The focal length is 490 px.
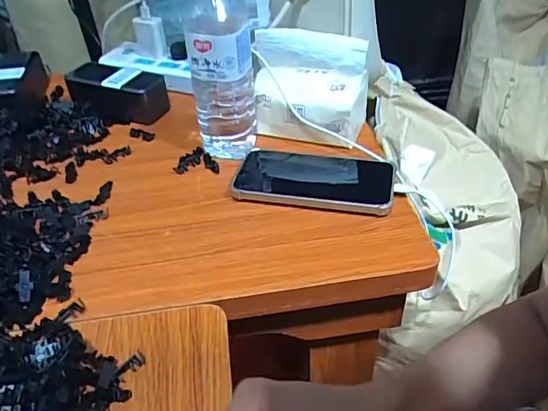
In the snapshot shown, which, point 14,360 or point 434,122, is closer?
point 14,360

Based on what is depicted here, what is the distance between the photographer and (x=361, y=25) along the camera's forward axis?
62.7 centimetres

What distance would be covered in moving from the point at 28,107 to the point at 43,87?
88 millimetres

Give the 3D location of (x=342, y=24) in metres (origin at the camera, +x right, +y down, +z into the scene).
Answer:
(0.091, -0.241, 0.650)

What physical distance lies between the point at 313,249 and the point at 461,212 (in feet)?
0.92

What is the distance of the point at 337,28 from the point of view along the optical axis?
663 mm

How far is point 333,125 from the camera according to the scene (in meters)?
0.56

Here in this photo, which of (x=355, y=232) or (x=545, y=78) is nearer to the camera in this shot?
(x=355, y=232)

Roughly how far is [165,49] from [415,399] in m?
0.59

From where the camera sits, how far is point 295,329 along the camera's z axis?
19.54 inches

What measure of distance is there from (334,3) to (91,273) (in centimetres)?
43.0

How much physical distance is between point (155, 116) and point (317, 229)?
304mm

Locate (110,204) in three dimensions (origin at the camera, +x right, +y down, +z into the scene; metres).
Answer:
(-0.171, -0.001, 0.516)

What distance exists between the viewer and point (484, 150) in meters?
0.74

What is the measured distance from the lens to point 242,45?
492mm

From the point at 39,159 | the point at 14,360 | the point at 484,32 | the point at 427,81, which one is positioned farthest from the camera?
the point at 427,81

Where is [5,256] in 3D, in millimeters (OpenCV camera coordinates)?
(-232, 45, 428)

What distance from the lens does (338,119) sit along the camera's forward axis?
55.4 cm

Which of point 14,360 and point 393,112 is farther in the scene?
point 393,112

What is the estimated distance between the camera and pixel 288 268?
441mm

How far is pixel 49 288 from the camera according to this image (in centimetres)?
42.3

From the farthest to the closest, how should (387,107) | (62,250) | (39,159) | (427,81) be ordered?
(427,81)
(387,107)
(39,159)
(62,250)

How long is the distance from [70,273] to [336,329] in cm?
26.6
